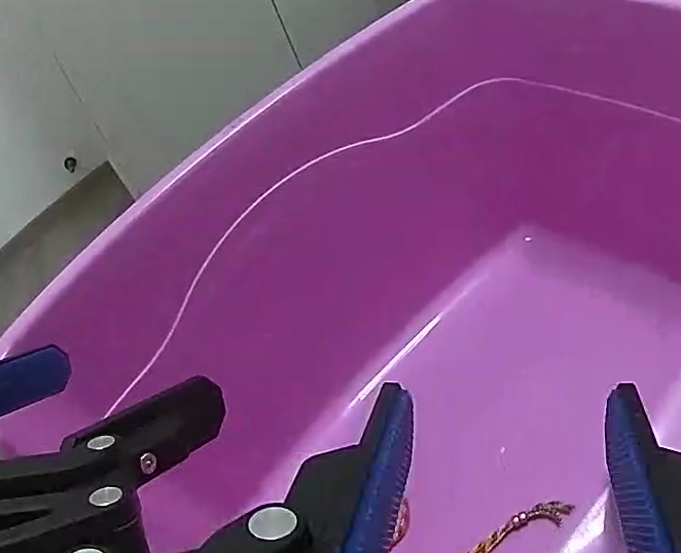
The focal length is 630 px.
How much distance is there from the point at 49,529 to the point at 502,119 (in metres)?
0.345

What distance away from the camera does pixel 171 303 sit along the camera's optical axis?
0.313m

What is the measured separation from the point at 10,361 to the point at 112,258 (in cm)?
8.5

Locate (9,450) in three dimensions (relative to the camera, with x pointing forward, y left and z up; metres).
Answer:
(0.244, 0.149, -0.074)

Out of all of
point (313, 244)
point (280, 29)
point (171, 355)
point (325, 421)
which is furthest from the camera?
point (280, 29)

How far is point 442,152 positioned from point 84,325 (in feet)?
0.752

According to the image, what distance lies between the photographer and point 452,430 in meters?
0.359

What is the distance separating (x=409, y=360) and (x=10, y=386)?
0.258 m

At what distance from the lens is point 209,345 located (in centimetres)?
33.3

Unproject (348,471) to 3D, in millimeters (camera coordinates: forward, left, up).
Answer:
(103, 0, -32)

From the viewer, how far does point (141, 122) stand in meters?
1.429

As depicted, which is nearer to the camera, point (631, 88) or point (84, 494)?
point (84, 494)

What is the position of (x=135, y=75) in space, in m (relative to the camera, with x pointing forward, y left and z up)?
(1.366, 0.495, 0.448)

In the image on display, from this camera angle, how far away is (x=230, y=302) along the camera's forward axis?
1.094 feet

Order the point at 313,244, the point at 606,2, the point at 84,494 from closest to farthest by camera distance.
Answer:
1. the point at 84,494
2. the point at 606,2
3. the point at 313,244

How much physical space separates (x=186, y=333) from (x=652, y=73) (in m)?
0.272

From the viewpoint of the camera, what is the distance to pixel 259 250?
0.334 meters

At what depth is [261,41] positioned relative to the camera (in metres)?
1.471

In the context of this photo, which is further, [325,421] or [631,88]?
[325,421]

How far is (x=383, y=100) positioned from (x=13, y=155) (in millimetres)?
1889

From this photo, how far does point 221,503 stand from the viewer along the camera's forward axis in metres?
0.361

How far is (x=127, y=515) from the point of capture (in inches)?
4.51

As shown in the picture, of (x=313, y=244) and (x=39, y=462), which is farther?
(x=313, y=244)
